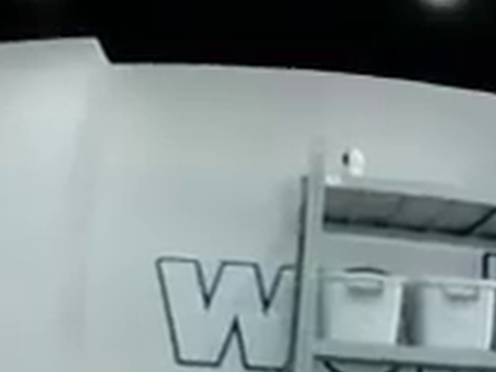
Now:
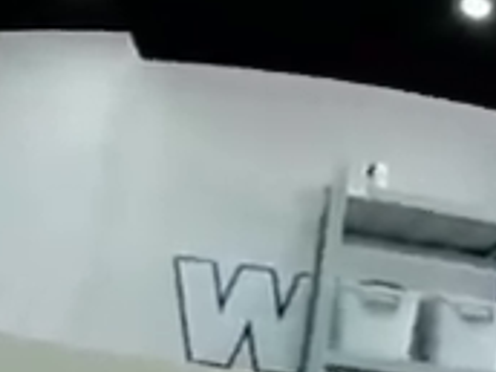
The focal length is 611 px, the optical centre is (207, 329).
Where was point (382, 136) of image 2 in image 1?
[355, 123]
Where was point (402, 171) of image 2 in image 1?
[377, 157]
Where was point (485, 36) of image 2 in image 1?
[451, 15]
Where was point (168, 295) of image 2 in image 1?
[153, 297]
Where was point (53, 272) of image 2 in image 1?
[37, 283]
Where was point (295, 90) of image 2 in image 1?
[265, 83]
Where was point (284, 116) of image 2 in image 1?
[255, 110]
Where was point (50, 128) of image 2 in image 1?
[23, 139]
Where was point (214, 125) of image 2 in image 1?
[187, 124]
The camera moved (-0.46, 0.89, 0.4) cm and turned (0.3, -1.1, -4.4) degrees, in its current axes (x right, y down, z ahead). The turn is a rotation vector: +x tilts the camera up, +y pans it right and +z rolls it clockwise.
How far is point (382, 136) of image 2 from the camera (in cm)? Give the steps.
In image 1: (355, 123)
Lens distortion: too large to triangulate
Depth by eye ~ 255.1 cm
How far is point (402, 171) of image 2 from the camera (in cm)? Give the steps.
In image 1: (377, 157)
Lens distortion: too large to triangulate
Depth by eye ~ 252.9 cm
